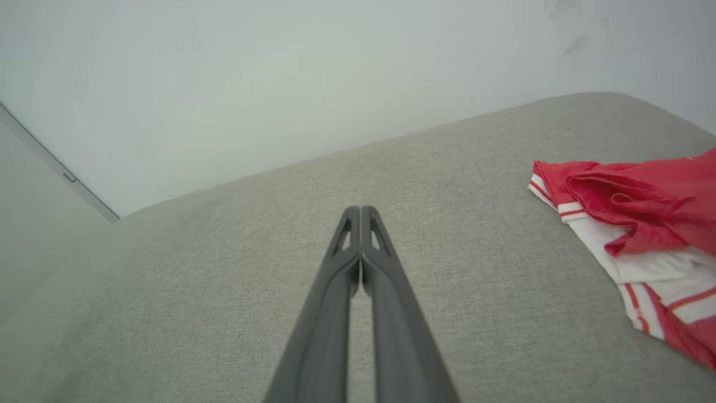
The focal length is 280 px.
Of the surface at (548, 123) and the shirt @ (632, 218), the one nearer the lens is the shirt @ (632, 218).
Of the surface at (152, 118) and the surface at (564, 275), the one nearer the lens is the surface at (564, 275).
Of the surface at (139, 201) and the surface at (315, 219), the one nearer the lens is the surface at (315, 219).
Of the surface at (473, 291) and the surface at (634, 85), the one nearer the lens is the surface at (473, 291).
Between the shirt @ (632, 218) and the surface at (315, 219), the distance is 29.4 centimeters.
